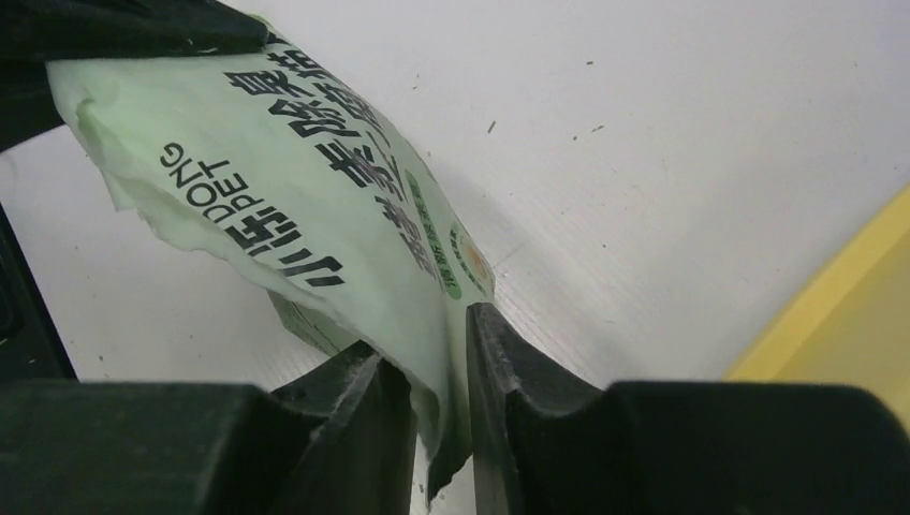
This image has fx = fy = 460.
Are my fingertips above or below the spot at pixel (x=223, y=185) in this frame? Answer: Below
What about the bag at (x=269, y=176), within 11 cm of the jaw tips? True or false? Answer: True
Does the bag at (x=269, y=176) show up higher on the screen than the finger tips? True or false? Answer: True
